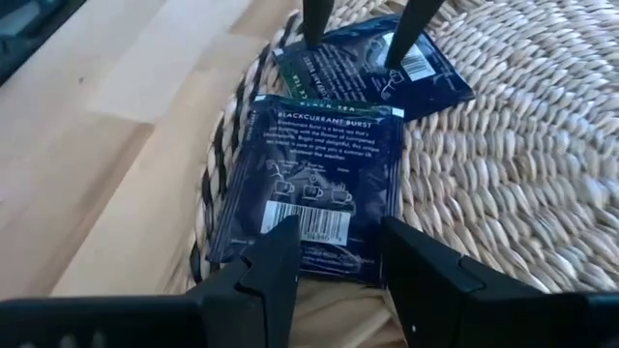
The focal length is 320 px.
What side-to-side motion aligns the claw with the blackcurrant sachet near (314, 164)? A rough figure will do.
left 1 cm
Which way in the onboard image, up or down, gets the tool pointing at the blackcurrant sachet near (314, 164)?
A. up B. down
A
The blackcurrant sachet near (314, 164): still ahead of the fingertips after they advance 3 cm in the direction they face?
A. No B. Yes
A
